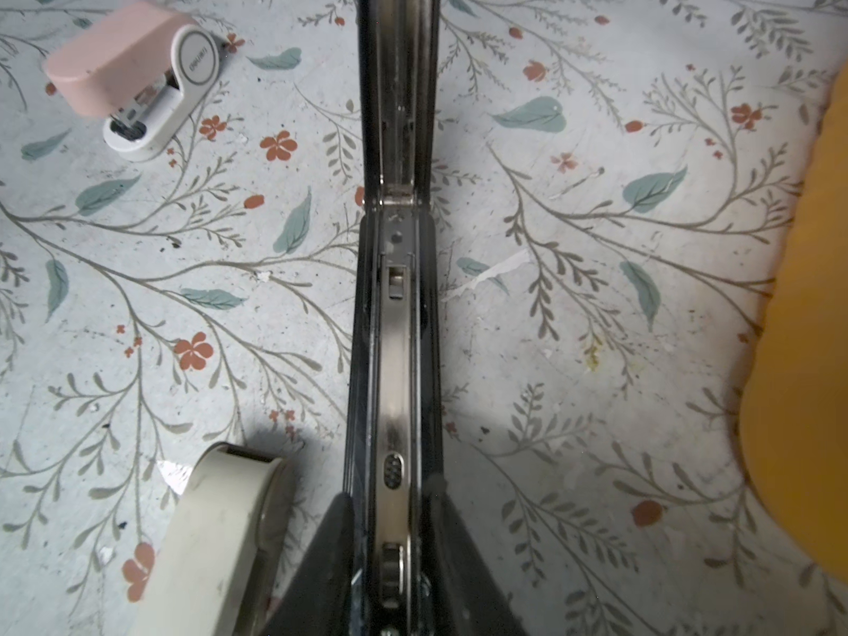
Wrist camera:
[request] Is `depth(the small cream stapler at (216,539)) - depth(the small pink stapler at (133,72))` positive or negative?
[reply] Negative.
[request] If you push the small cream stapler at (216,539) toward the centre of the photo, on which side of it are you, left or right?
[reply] Left.
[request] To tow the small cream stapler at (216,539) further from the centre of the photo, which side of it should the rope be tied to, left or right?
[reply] Left.
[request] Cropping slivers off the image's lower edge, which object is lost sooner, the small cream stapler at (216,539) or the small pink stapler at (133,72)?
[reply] The small cream stapler.
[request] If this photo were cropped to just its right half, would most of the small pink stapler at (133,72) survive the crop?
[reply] No.
